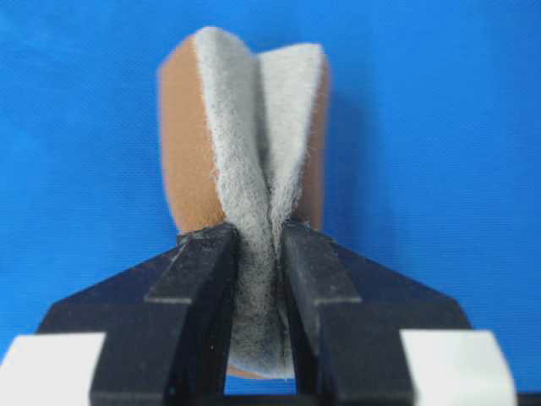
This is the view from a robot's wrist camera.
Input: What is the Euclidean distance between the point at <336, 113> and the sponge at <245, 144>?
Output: 5.4 cm.
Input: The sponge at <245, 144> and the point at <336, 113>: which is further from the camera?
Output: The point at <336, 113>.
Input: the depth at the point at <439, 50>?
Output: 20.8 cm.
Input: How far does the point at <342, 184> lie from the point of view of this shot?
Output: 19.4 cm.
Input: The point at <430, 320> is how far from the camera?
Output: 7.8 cm.
